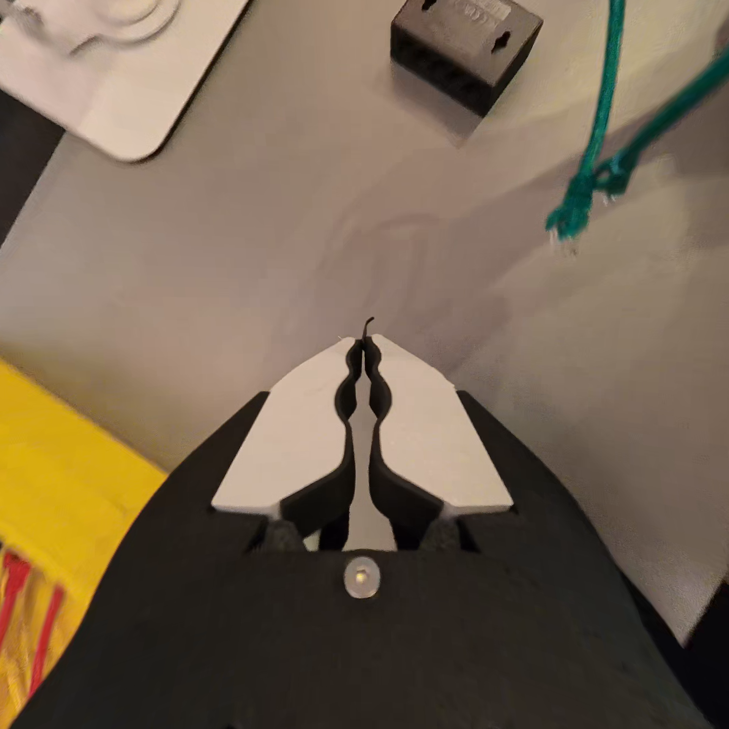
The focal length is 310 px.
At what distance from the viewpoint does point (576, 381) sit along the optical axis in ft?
0.694

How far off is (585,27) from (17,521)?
1.448 feet

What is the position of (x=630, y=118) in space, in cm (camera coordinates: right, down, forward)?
(18.5, -17.1, 21.2)

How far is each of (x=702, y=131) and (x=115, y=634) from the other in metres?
0.372

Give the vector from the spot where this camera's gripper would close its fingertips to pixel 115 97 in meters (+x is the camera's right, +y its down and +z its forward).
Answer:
(-0.192, -0.194, 0.092)

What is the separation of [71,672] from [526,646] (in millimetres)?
63

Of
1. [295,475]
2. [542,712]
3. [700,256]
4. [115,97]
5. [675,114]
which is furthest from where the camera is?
[115,97]

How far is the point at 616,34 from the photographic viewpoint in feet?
0.491

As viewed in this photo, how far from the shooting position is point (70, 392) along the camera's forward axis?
0.777 feet

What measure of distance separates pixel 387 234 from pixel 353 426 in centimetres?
14.1

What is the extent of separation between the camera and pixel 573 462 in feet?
0.690

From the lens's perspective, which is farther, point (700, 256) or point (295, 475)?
point (700, 256)

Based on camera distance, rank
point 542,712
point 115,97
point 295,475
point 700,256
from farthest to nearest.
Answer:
1. point 115,97
2. point 700,256
3. point 295,475
4. point 542,712

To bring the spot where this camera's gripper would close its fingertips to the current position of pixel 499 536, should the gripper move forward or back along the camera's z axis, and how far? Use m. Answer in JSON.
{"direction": "back", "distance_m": 0.084}

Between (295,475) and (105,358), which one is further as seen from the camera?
(105,358)

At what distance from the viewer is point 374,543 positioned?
21.9cm

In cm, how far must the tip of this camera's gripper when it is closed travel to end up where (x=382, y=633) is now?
11.1

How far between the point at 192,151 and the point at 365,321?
187 millimetres

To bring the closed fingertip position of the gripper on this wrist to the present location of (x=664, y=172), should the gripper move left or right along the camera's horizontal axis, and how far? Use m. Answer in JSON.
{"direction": "right", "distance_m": 0.206}

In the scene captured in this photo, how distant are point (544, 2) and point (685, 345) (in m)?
0.261

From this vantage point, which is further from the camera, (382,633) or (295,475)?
(295,475)

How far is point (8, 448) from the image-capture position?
0.165 metres

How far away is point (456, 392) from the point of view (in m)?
0.094

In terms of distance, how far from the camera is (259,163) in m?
0.231

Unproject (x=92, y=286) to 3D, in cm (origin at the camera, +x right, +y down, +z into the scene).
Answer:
(-21.1, -6.0, 23.7)

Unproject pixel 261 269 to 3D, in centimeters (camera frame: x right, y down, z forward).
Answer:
(-7.7, -7.1, 22.9)

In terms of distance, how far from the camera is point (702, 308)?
0.206m
